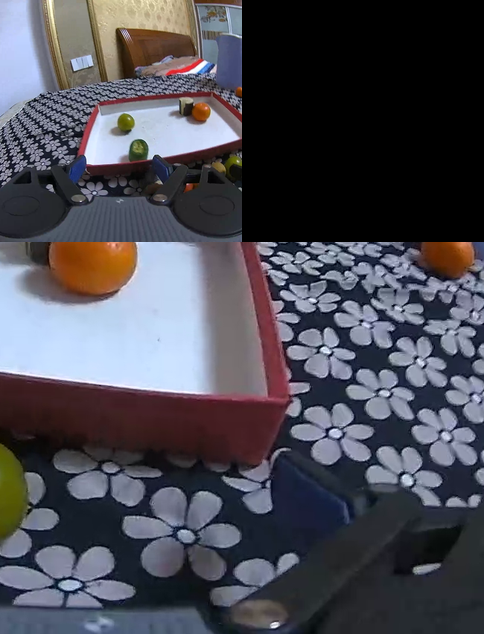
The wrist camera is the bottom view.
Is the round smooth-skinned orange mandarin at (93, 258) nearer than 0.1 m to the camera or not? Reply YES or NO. NO.
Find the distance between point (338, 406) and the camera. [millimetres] The camera is 250 mm from point (338, 406).
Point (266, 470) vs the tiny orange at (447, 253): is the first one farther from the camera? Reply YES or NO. NO.
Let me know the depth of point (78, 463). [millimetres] Estimated at 193 mm.
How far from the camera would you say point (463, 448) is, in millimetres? It's about 248 mm away.
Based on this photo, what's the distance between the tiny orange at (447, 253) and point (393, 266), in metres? roughly 0.046 m
